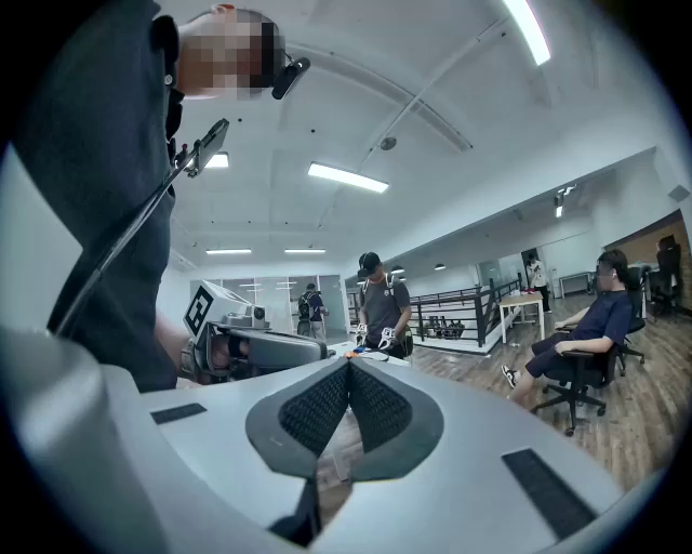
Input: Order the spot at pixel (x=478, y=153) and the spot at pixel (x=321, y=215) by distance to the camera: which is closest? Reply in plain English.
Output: Looking at the spot at pixel (x=478, y=153) and the spot at pixel (x=321, y=215), what sits nearer the lens is the spot at pixel (x=478, y=153).
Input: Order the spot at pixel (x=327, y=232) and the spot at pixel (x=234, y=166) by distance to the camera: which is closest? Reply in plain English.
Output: Looking at the spot at pixel (x=327, y=232) and the spot at pixel (x=234, y=166), what sits nearer the lens is the spot at pixel (x=234, y=166).
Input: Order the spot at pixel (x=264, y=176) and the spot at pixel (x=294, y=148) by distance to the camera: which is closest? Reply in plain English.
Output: Looking at the spot at pixel (x=264, y=176) and the spot at pixel (x=294, y=148), what sits nearer the lens is the spot at pixel (x=294, y=148).
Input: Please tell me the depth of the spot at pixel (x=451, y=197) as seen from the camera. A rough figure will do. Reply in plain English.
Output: From the lens, the spot at pixel (x=451, y=197) is about 2.5 m away.
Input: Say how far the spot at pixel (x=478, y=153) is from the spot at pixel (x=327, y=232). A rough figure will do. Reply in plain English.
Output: The actual distance between the spot at pixel (x=478, y=153) and the spot at pixel (x=327, y=232) is close to 4.3 m.
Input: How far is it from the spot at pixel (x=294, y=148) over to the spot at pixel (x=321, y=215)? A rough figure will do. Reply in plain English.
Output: Measured point to point, the spot at pixel (x=294, y=148) and the spot at pixel (x=321, y=215) are 2.1 m apart.
